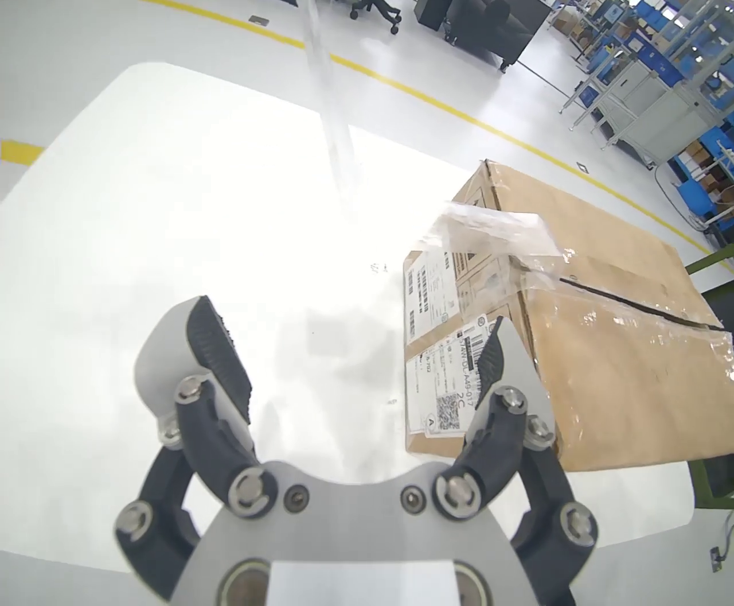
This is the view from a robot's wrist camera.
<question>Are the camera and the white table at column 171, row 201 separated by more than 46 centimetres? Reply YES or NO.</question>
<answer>NO.</answer>
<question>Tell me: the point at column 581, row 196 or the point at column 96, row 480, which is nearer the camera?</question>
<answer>The point at column 96, row 480.</answer>
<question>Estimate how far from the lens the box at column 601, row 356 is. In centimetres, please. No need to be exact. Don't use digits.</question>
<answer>Seventeen centimetres.</answer>
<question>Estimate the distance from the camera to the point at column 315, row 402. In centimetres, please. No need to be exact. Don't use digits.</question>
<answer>Twenty-seven centimetres.</answer>
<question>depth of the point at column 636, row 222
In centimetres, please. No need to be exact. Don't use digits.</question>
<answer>Two hundred thirty-nine centimetres.</answer>
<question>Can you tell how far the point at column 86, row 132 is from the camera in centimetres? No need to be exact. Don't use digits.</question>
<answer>Thirty centimetres.</answer>
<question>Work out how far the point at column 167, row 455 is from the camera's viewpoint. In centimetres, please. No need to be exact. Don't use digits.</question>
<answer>Eight centimetres.</answer>
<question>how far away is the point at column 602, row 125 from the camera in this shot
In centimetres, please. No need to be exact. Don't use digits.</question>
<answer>Three hundred twenty centimetres.</answer>
